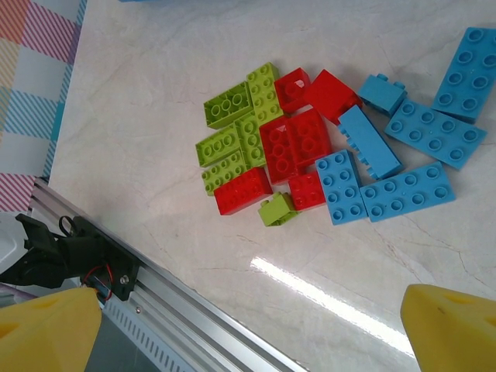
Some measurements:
Q1. What's the along-axis gap between the gripper tips and the light blue brick at 446,139?
A1. approximately 6.1 in

Q2. Does the light blue brick at 446,139 sit on the left-hand side of the gripper in this picture? Reply YES or NO.
A2. NO

Q3. my fingertips and the small green brick at 233,104, less than 20 in apart? Reply YES or NO.
A3. YES

